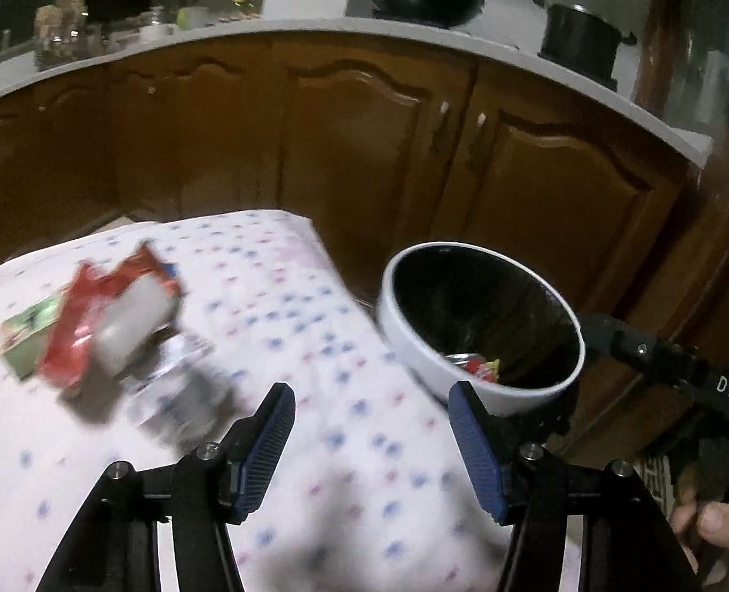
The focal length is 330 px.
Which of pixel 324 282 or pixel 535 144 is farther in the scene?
pixel 535 144

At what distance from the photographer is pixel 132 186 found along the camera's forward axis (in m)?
1.06

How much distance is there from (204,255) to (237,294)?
0.243 feet

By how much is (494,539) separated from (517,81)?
0.64m

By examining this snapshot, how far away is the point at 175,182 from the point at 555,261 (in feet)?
3.74

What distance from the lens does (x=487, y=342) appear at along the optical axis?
37.0cm

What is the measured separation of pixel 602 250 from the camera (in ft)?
1.76

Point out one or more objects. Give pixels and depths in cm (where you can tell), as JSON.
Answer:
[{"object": "silvery wrapper", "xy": [176, 386], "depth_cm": 14.5}, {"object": "pot", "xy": [577, 39]}, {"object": "red wrapper", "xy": [86, 322]}, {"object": "round bin", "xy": [427, 354], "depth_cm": 22.9}, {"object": "white flowered cloth", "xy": [288, 328], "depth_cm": 25.8}]

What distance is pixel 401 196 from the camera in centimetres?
67.6

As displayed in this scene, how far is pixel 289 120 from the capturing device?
0.68 m

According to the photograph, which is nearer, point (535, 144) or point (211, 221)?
point (211, 221)

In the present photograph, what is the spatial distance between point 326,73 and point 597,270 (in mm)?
704

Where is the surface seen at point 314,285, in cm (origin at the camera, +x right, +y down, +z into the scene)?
(-4.7, -1.0, 30.8)

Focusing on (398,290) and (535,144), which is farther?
(535,144)

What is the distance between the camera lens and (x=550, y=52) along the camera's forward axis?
0.51 m

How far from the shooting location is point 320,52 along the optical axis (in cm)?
55.7

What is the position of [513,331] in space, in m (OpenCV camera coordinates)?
(0.172, 0.041, 0.351)

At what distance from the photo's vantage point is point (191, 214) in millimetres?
991
